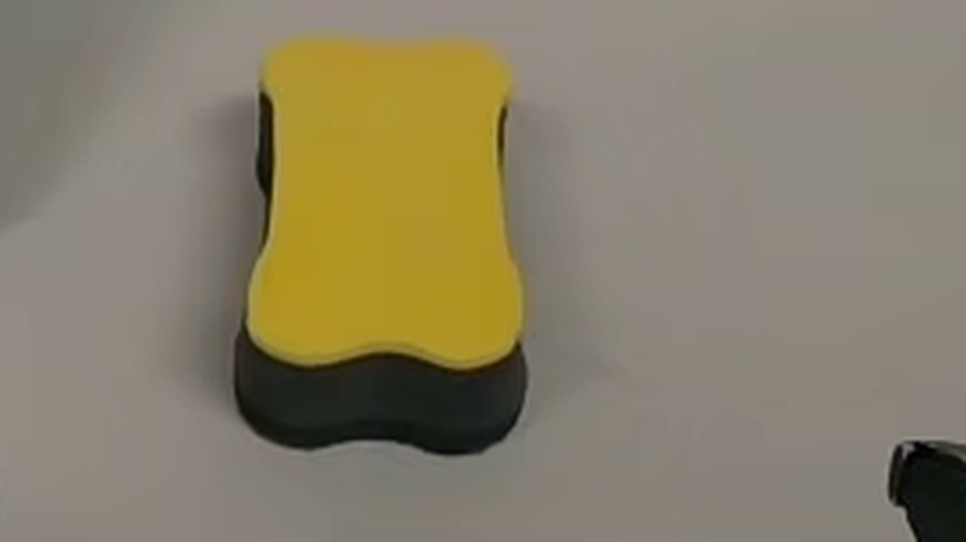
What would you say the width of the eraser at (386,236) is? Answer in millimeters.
Maybe 33 mm.
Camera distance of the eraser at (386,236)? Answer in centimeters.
18.2 cm, roughly.
